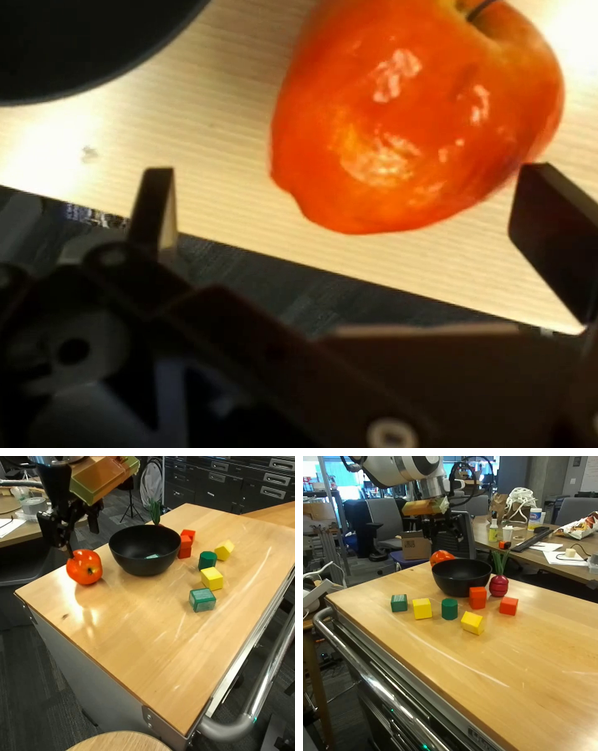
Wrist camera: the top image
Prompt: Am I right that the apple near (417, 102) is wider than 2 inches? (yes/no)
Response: yes

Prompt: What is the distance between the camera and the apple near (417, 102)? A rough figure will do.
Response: Its depth is about 6 inches.

